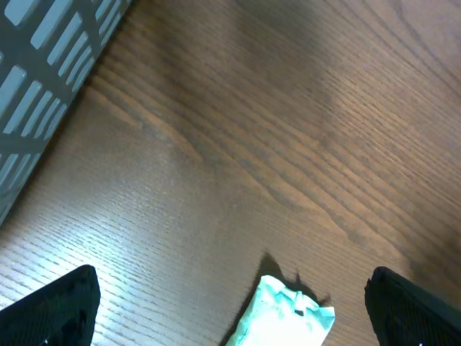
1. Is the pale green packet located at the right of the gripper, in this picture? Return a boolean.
True
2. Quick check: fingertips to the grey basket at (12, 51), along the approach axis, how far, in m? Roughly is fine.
0.04 meters.
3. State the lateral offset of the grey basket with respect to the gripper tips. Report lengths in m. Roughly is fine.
Left 0.07 meters.
